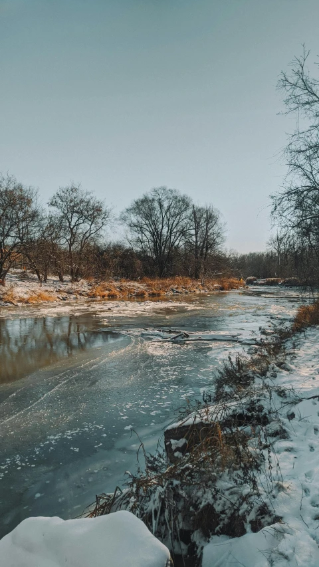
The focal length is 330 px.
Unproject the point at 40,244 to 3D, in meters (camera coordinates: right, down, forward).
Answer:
(-8.34, -2.70, 22.86)

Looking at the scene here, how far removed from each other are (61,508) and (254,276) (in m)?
61.3

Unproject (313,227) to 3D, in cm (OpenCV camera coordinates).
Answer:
(444, -161, 944)

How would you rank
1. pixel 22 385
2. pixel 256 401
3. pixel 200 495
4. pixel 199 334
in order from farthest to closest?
pixel 199 334
pixel 22 385
pixel 256 401
pixel 200 495

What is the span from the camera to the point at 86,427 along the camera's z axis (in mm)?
4602

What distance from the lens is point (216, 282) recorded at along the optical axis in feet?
125

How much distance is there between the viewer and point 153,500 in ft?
8.52

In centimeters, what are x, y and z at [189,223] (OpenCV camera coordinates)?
(397, -785, 4291)

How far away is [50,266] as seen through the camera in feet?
82.2

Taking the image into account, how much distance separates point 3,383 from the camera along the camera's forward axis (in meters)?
6.32

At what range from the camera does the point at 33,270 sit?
983 inches

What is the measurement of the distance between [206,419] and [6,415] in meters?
3.17

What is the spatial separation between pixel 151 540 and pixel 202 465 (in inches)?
42.8

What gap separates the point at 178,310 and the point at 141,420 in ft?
43.0

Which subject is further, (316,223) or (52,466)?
(316,223)

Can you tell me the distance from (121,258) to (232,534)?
37133 mm

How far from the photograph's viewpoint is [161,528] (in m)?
2.48

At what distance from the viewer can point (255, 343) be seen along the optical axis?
30.3ft

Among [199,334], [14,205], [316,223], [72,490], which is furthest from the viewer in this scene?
[14,205]

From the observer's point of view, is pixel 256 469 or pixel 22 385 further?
pixel 22 385

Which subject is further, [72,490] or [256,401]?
[256,401]

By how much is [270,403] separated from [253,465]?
1379 millimetres

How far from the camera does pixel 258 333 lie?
1085cm
